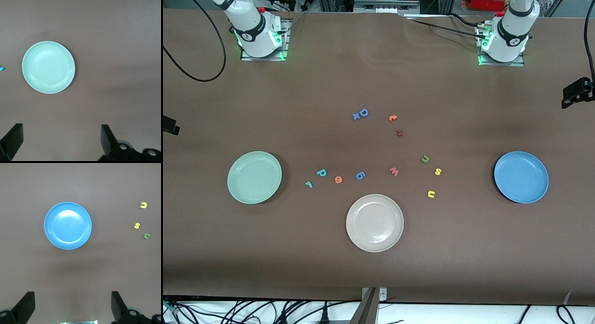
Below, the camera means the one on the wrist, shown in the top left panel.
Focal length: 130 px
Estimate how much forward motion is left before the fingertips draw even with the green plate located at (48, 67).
14.4 inches
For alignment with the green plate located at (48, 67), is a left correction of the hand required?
yes
